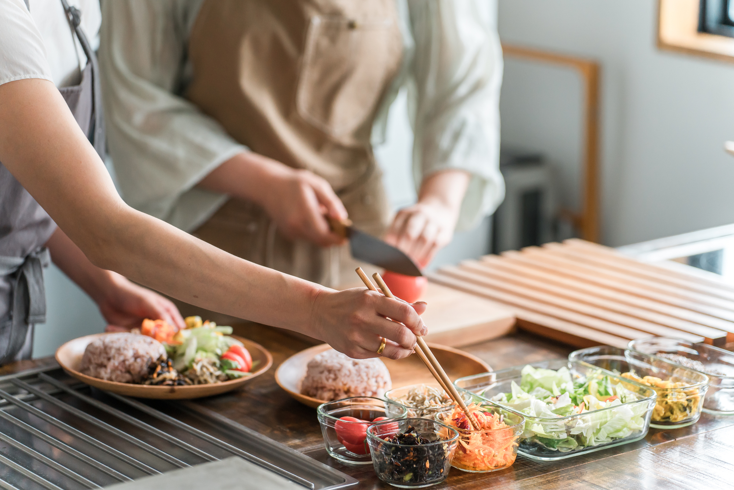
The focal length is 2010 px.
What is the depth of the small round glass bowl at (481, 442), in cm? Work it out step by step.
Endpoints: (435, 419), (524, 419)
Actual size ≈ 8.1 cm
Size in the image = 524 - 435 = 89 px
Depth = focal length × actual size / size in the image = 2010 × 8.1 / 89 = 182.9 cm
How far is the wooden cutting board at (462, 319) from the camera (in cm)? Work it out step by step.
Endpoints: (421, 298), (515, 325)
Actual size ≈ 10.7 cm
Size in the image = √((515 - 421)² + (325 - 298)²) = 98 px
Depth = focal length × actual size / size in the image = 2010 × 10.7 / 98 = 219.5 cm
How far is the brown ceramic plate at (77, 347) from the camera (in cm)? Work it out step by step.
Endpoints: (55, 356), (272, 363)
Actual size ≈ 21.4 cm
Size in the image = √((272 - 55)² + (363 - 356)²) = 217 px
Depth = focal length × actual size / size in the image = 2010 × 21.4 / 217 = 198.2 cm
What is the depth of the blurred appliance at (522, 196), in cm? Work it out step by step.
Endpoints: (528, 154), (521, 247)
Actual size ≈ 22.2 cm
Size in the image = √((528 - 521)² + (247 - 154)²) = 93 px
Depth = focal length × actual size / size in the image = 2010 × 22.2 / 93 = 479.8 cm
